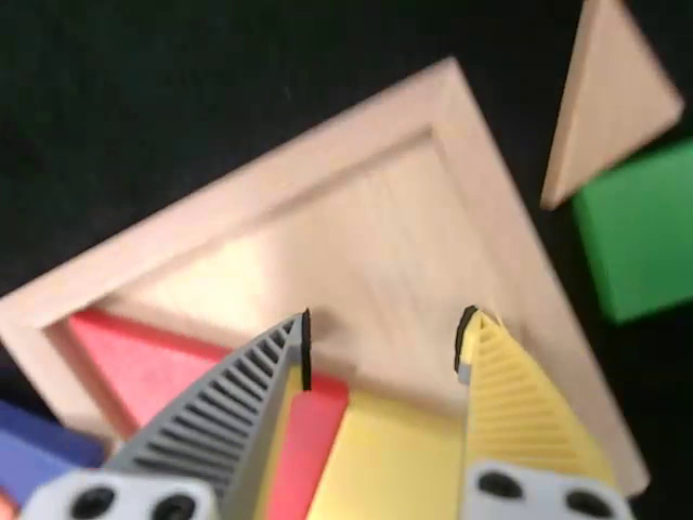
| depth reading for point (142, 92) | 10.8 cm. |
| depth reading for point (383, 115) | 11.1 cm. |
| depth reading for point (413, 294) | 12.2 cm. |
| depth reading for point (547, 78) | 11.2 cm. |
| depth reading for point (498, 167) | 11.4 cm. |
